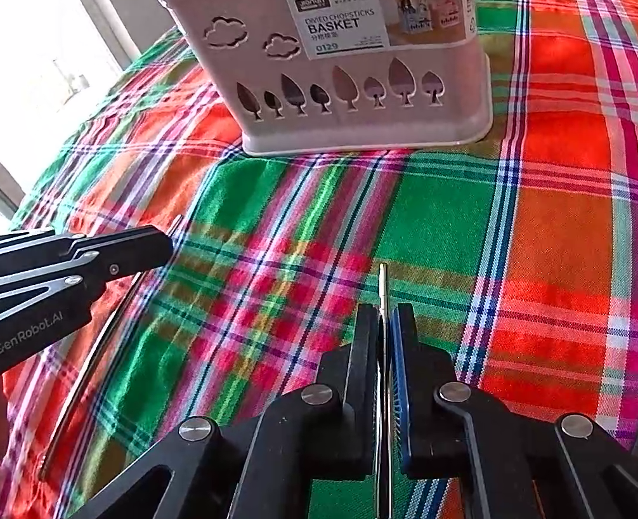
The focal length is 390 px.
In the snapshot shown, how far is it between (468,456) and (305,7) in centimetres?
16.2

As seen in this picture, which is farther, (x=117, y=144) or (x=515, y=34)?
(x=117, y=144)

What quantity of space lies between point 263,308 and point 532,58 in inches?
8.25

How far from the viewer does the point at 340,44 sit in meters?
0.149

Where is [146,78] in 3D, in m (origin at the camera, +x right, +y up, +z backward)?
(-0.206, 0.197, -0.382)

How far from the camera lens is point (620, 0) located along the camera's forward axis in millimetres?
199

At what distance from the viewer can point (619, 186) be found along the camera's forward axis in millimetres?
127

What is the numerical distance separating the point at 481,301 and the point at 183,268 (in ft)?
0.473

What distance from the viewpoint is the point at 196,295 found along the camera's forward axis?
0.600ft

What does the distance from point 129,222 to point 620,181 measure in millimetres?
276

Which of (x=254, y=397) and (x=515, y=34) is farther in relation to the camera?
(x=515, y=34)

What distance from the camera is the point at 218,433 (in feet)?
0.242

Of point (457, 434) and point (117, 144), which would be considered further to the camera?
point (117, 144)

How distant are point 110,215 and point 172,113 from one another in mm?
102

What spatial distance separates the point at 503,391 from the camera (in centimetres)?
11.2

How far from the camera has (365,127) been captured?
0.188 metres

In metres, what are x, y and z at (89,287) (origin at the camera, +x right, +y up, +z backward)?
(-0.099, -0.014, -0.146)

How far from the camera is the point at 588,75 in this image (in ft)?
0.543

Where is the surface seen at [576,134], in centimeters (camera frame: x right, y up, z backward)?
(12.1, 5.8, -14.8)

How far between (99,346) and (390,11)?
21.8 cm

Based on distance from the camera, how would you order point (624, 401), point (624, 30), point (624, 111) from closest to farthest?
1. point (624, 401)
2. point (624, 111)
3. point (624, 30)

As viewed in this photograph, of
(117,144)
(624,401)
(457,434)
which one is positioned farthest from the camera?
(117,144)

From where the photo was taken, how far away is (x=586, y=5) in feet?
0.676
